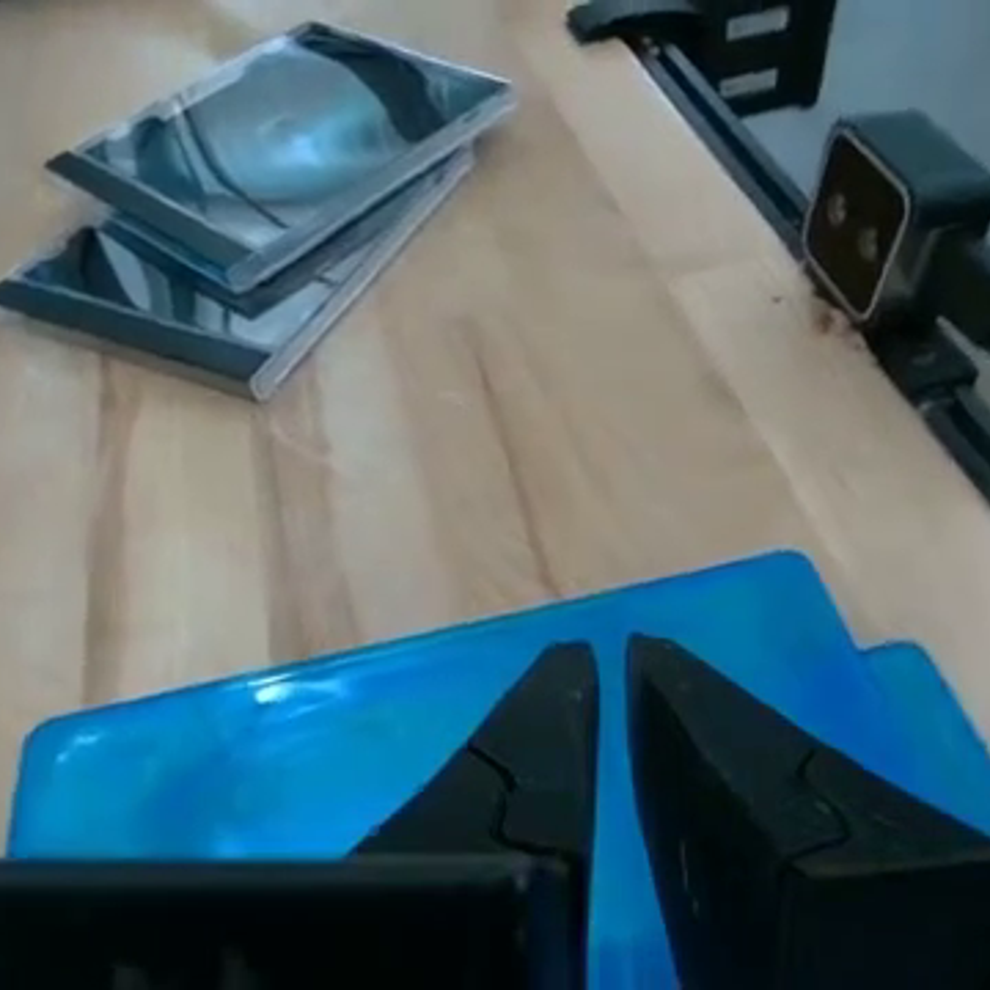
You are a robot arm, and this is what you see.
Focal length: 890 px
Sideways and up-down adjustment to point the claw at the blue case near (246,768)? 6.4 centimeters left, 5.3 centimeters down.
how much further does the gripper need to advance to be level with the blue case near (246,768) 5.0 centimeters.
